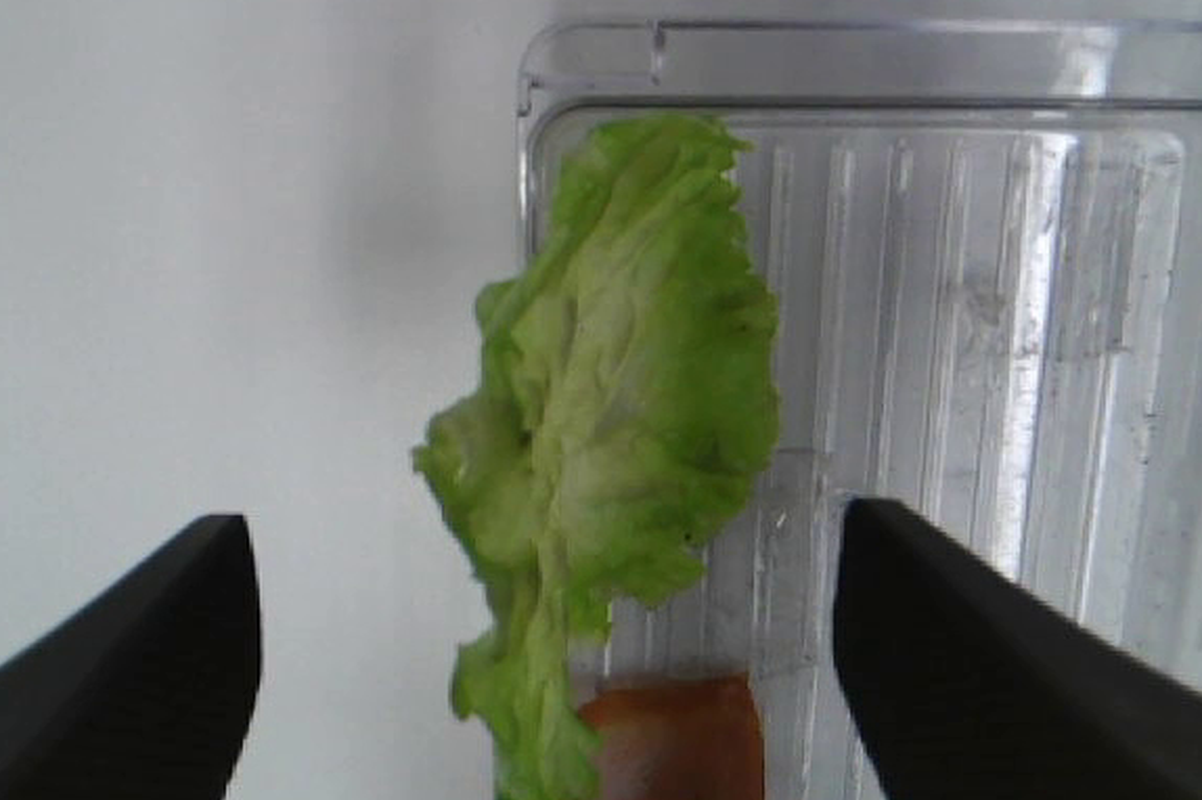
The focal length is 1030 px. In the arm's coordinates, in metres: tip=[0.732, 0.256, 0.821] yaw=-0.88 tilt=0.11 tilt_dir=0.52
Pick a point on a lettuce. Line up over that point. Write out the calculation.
Lettuce: at (612, 436)
Where the gripper would land: (535, 515)
Error right in the image ≈ 0.016 m
Error up in the image ≈ -0.008 m (as if seen from straight overhead; perspective puts the point's pixel above the landing spot)
Image right, in the arm's axes = (cos(yaw), sin(yaw)) = (cos(-0.88), sin(-0.88)) = (0.637, -0.771)
Image up, in the arm's axes = (-sin(yaw), cos(yaw)) = (0.771, 0.637)
Move = error right × image right + error up × image up = 0.016 × (0.637, -0.771) + (-0.008) × (0.771, 0.637) = (0.004, -0.017) m
New position = tip + move = (0.732, 0.256) + (0.004, -0.017) = (0.736, 0.239) m
Length of the move = √(0.004² + (-0.017)²) = 0.017 m
Lined up before moving (within 0.02 m)? 0.017 < 0.02, so yes
